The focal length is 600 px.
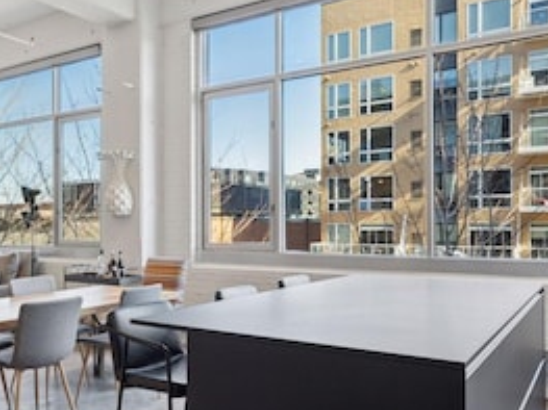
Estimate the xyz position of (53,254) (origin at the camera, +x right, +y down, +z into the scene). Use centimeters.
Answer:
(-294, 66, 766)

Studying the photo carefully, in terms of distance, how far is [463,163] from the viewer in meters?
4.98

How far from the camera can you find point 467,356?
1.56 meters

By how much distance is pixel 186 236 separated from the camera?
20.8 ft

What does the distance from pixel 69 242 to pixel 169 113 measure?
2.44 metres

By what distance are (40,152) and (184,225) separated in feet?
9.66

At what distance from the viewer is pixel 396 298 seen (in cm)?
273

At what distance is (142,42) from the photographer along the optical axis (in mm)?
6345

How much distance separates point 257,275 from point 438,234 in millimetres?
1685

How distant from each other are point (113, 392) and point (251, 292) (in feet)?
5.91

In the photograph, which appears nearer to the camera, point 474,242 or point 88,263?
point 474,242

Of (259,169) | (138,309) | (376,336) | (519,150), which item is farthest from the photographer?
(259,169)

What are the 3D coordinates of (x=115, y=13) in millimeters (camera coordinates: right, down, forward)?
(-1697, -2024, 6236)

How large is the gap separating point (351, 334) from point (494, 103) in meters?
3.57

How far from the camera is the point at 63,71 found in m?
7.77

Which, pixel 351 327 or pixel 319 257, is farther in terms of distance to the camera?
pixel 319 257

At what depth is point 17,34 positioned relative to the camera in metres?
7.91

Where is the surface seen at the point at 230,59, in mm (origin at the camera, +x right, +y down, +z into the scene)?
(-488, -1539, 6323)

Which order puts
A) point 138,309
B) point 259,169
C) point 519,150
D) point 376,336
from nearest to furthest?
point 376,336 < point 138,309 < point 519,150 < point 259,169

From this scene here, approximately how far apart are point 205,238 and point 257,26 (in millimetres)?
2289

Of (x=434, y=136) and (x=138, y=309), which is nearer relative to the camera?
(x=138, y=309)

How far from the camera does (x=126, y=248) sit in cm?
645

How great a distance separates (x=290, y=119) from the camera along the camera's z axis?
234 inches
